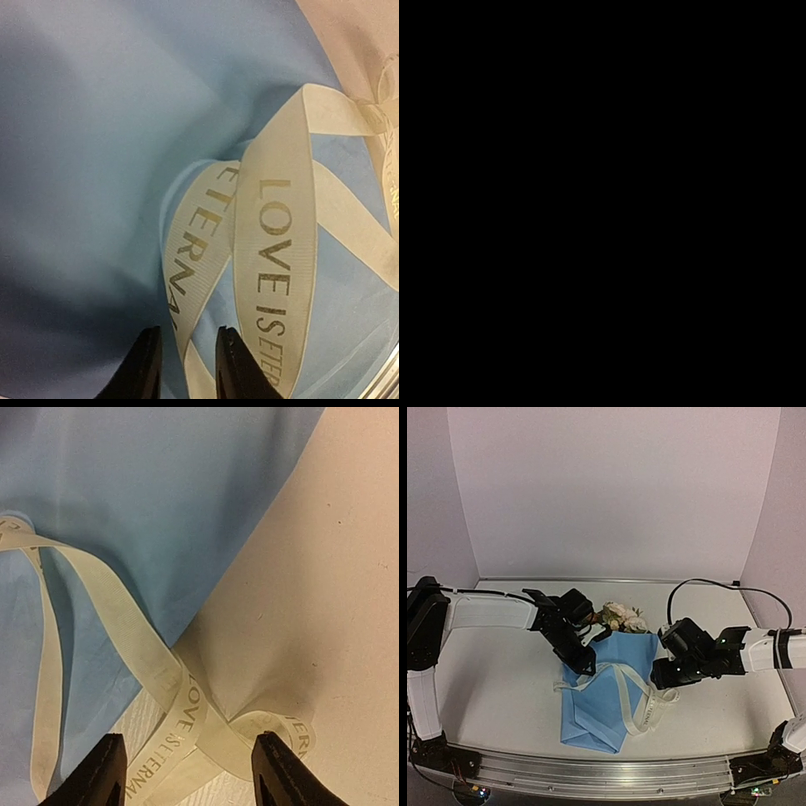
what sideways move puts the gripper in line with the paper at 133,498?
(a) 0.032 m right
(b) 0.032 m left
b
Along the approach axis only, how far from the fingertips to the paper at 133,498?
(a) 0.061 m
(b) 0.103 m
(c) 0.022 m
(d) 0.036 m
b
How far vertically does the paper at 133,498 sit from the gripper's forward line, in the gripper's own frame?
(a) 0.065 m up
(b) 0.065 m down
a
